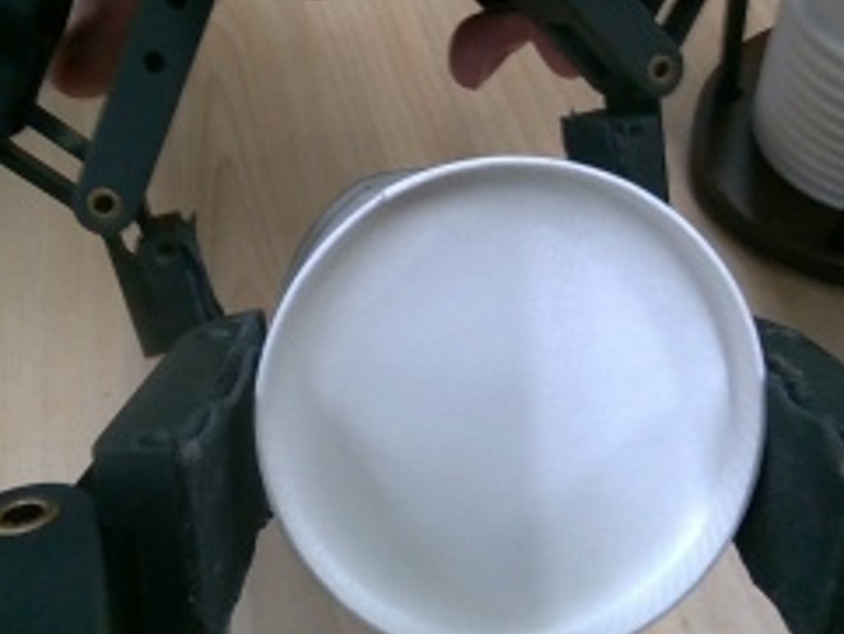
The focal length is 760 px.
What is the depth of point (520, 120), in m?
0.270
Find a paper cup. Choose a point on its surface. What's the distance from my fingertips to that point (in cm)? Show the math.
Where the fingertips would meet: pixel (481, 383), depth ≈ 11.2 cm
Paper cup: pixel (509, 422), depth ≈ 8.4 cm
Ahead = object depth - fingertip depth = 8.4 - 11.2 = -2.8 cm
Right of the fingertips ≈ 0.1 cm
Down from the fingertips ≈ 0.2 cm
Total distance = √(ahead² + right² + down²) = √((-2.8)² + 0.1² + 0.2²) = 2.8 cm
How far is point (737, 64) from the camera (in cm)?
23.5
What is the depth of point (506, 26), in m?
0.167
